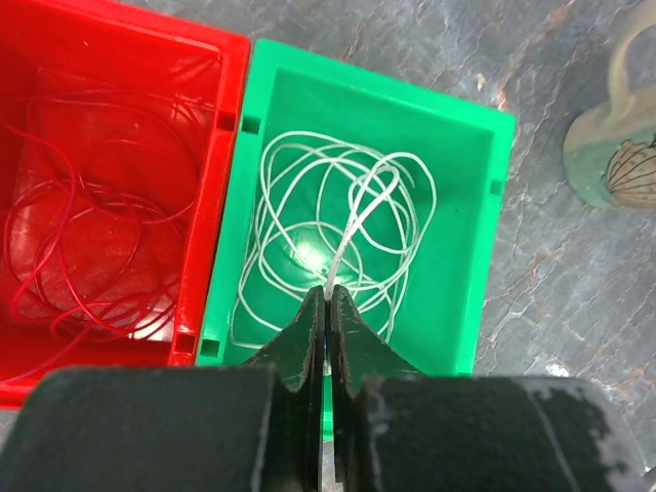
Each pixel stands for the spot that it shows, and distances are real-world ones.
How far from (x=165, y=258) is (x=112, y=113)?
84 mm

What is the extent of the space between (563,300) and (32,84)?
1.146ft

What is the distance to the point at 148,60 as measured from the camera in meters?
0.169

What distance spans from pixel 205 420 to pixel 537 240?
290 millimetres

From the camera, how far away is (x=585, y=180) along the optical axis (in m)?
0.265

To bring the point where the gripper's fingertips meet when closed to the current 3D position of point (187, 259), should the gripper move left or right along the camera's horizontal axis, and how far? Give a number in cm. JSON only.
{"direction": "left", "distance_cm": 5.5}

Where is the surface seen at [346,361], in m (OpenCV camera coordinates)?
(0.003, 0.023, 0.081)

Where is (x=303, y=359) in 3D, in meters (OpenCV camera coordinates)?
(-0.006, 0.023, 0.082)

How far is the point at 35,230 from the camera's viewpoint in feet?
0.686

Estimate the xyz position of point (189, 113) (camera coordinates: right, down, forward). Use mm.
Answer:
(-80, -75, 221)

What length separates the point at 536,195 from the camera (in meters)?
0.276

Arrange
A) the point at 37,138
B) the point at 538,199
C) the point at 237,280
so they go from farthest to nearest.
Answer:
the point at 538,199, the point at 37,138, the point at 237,280

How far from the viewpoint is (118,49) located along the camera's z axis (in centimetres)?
16.4

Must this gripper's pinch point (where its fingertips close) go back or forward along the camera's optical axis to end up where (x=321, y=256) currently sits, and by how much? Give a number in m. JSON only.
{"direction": "forward", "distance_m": 0.093}

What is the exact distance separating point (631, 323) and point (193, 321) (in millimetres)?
313

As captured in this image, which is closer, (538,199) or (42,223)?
(42,223)

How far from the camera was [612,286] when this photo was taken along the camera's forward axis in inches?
11.50

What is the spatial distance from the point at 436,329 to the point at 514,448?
6.88 inches

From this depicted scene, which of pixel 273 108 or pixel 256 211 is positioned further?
pixel 256 211

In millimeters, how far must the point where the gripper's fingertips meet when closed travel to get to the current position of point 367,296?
100

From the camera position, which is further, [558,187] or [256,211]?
[558,187]

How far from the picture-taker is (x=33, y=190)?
208mm

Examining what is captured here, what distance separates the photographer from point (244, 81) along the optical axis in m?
0.158

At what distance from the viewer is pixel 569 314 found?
0.285 meters

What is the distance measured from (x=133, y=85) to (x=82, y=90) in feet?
0.109

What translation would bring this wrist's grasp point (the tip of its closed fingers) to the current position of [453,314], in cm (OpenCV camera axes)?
(5.8, 1.2, 3.8)

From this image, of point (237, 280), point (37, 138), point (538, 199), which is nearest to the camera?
point (237, 280)
